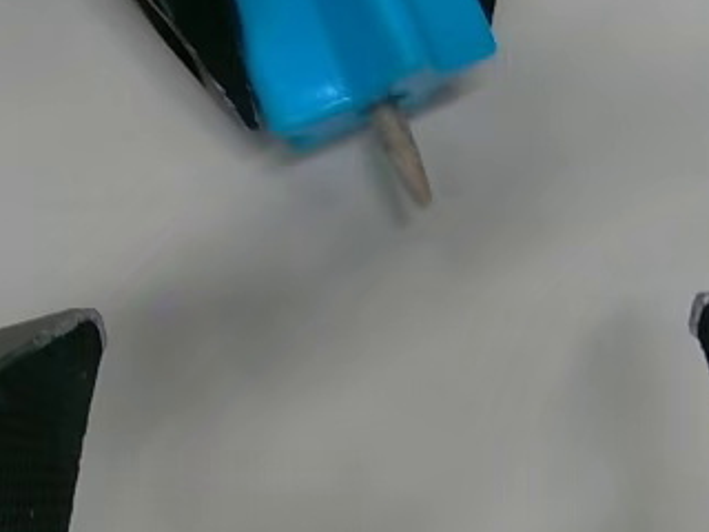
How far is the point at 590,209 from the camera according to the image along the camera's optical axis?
0.135 metres

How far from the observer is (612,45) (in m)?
0.140

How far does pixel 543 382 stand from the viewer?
0.129 m

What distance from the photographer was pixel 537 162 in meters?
0.135

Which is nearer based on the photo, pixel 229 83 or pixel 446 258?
pixel 229 83

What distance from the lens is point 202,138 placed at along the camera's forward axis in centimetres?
12.7

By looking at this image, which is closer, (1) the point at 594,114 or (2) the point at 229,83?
(2) the point at 229,83

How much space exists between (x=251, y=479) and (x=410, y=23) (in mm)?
64

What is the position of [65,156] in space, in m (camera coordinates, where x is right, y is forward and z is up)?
(-0.041, 0.121, 0.016)

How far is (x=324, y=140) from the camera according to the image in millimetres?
130

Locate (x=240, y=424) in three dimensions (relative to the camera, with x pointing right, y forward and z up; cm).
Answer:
(-1.6, 12.0, -2.2)

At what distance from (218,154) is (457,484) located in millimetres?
59

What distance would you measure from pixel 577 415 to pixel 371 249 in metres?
0.039

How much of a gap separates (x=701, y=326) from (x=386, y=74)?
0.049 metres

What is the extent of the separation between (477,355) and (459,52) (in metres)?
0.044

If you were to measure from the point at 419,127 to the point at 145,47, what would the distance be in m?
0.043

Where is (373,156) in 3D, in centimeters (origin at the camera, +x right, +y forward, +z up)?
(0.3, 13.1, 1.7)

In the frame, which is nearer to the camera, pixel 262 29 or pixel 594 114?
pixel 262 29

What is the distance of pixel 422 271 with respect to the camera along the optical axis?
13.0 centimetres

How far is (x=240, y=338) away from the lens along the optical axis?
12.2 centimetres

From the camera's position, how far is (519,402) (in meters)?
0.128
